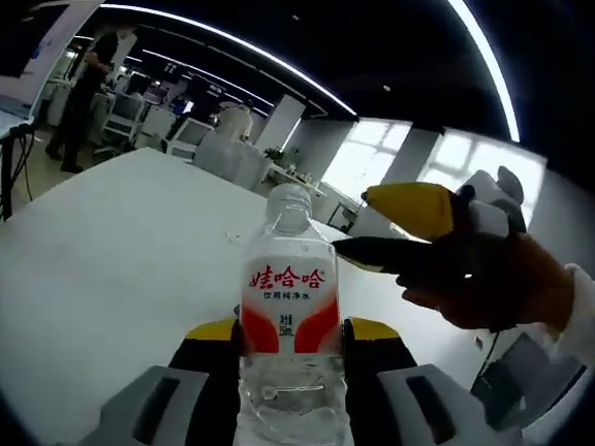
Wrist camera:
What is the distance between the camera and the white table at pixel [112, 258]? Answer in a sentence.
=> The scene depth at the white table at pixel [112, 258] is 24 cm.
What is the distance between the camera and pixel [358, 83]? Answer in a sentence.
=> The scene depth at pixel [358, 83] is 333 cm.
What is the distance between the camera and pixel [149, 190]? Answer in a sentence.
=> The scene depth at pixel [149, 190] is 49 cm.
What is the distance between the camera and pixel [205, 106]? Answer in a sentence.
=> The scene depth at pixel [205, 106] is 280 cm.
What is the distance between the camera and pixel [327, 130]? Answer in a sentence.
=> The scene depth at pixel [327, 130] is 553 cm.
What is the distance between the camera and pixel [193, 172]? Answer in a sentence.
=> The scene depth at pixel [193, 172] is 86 cm.
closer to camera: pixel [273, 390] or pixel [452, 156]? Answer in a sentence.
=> In the depth comparison of pixel [273, 390] and pixel [452, 156], the closer one is pixel [273, 390].
